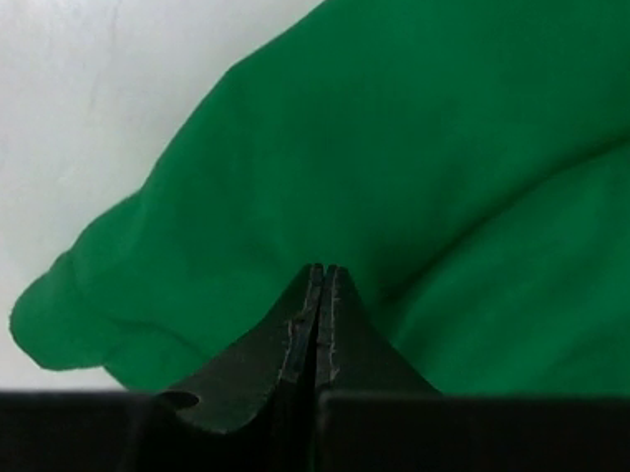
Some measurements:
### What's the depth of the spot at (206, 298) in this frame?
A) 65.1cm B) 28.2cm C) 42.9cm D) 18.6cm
D

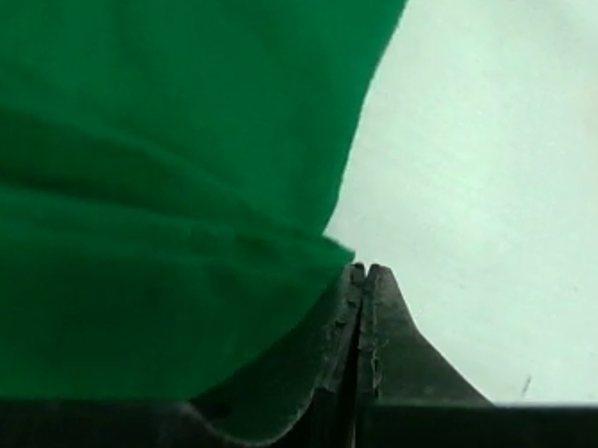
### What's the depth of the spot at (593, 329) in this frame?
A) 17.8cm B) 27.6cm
B

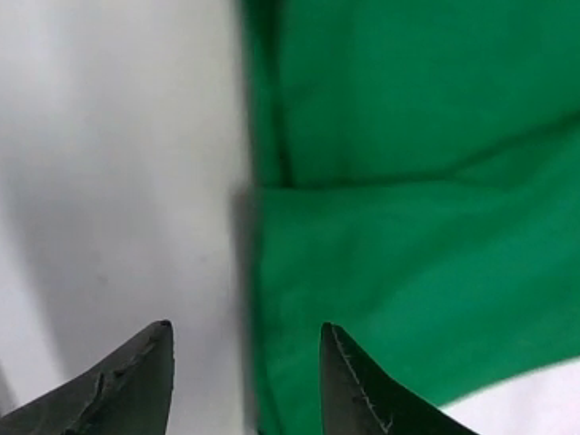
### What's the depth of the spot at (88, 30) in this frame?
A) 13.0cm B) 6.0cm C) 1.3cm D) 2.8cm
A

